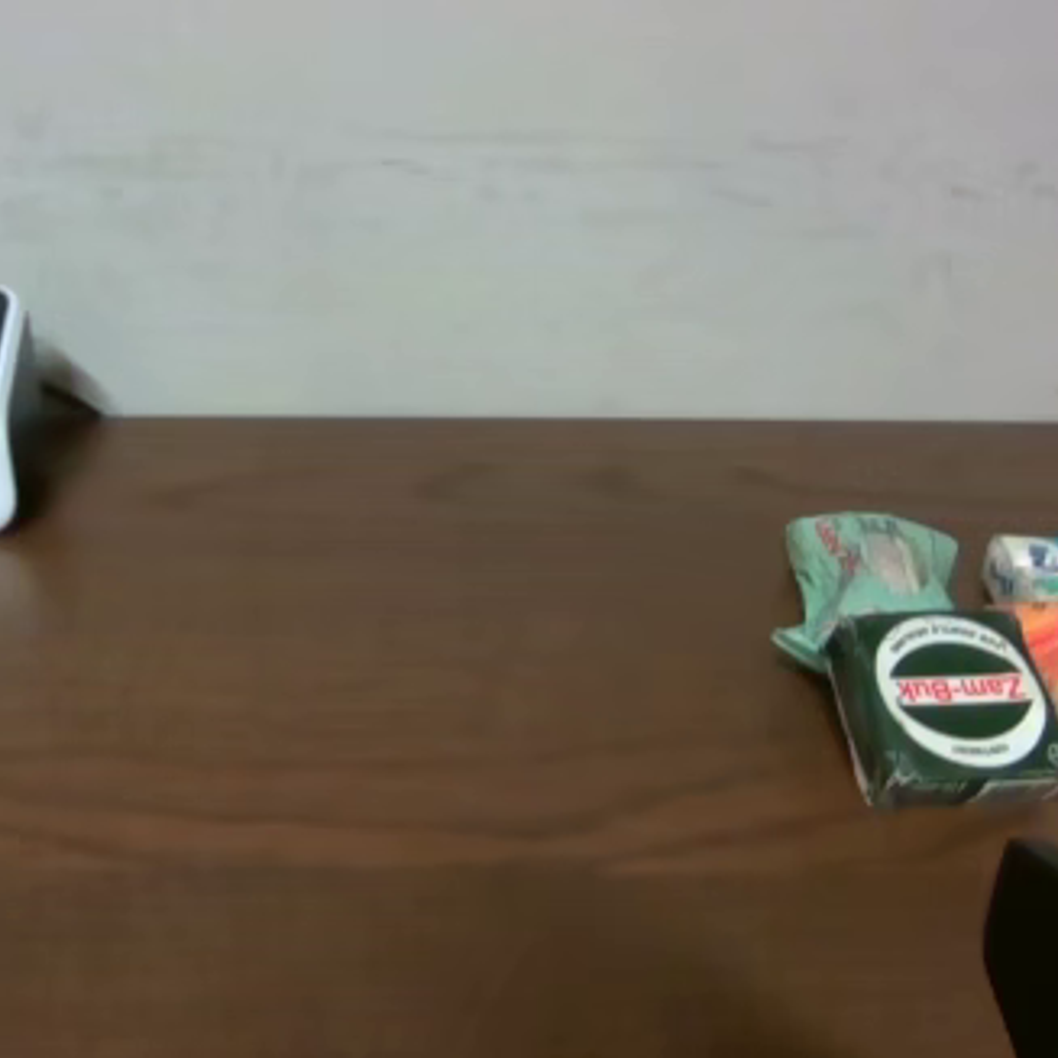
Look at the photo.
Question: Need the closer of the dark green Zam-Buk pack and the teal packet at (875, 561) to the camera.
Answer: the dark green Zam-Buk pack

Question: how wide would u say the dark green Zam-Buk pack is
Round it. Spell it out.
Answer: six centimetres

